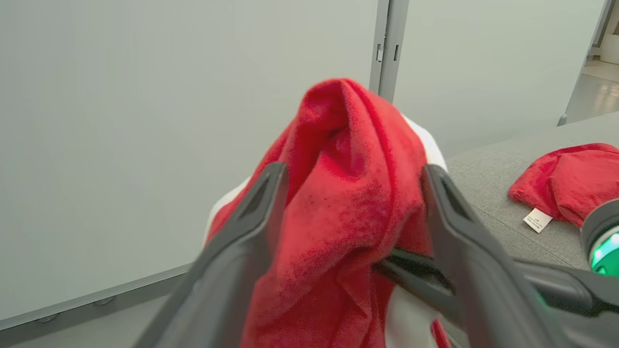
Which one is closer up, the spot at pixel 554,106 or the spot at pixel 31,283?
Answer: The spot at pixel 31,283 is nearer.
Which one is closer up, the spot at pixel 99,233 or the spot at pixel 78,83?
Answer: The spot at pixel 78,83 is nearer.
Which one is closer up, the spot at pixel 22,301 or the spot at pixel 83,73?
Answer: The spot at pixel 83,73 is nearer.
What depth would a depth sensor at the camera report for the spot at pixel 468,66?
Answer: The camera is 33.9 inches from the spot at pixel 468,66.
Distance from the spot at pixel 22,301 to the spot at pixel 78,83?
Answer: The distance is about 14.6 inches.
